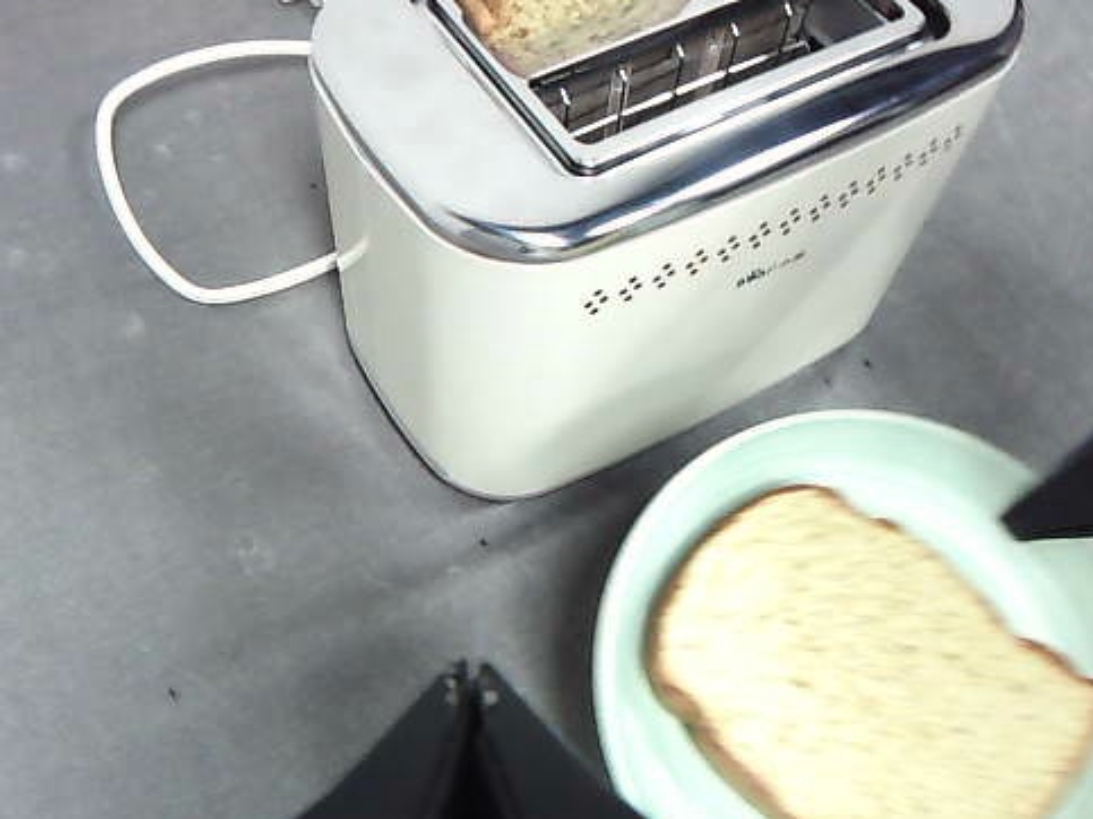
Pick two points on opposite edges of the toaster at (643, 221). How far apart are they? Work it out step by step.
Real size ≈ 24.3 cm
Edge pixels: (333, 221), (922, 221)
Size in the image = 922 - 333 = 589 px
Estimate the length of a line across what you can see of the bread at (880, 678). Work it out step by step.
Real size ≈ 11.3 cm
Edge pixels: (774, 818), (958, 577)
Size in the image = sqrt((958 - 774)^2 + (818 - 577)^2) = 303 px
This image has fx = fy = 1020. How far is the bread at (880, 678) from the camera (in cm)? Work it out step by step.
Distance from the camera = focal length * real size / size in the image = 1020 * 11.3 / 303 = 38.0 cm
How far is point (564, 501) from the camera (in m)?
0.477
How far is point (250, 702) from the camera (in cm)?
42.9
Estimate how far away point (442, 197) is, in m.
0.326
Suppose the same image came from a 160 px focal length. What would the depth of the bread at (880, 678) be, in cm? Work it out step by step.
Distance from the camera = focal length * real size / size in the image = 160 * 11.3 / 303 = 6.0 cm
